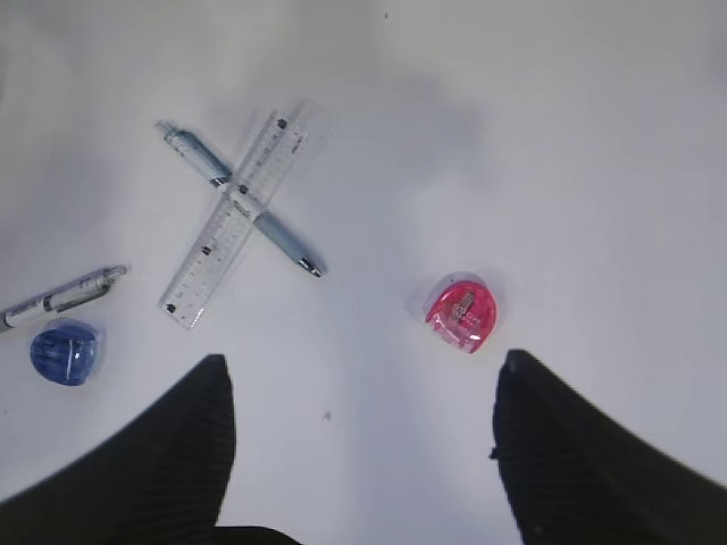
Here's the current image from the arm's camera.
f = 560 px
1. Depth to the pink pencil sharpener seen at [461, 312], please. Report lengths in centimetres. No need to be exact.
About 34 centimetres
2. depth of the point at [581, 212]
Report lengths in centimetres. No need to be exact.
About 34 centimetres
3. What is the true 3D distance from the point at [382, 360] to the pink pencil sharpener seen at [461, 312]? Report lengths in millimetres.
About 63 millimetres
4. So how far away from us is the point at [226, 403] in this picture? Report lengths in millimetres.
About 114 millimetres
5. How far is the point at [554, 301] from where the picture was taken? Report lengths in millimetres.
About 342 millimetres
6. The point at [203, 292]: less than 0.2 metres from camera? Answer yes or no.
No
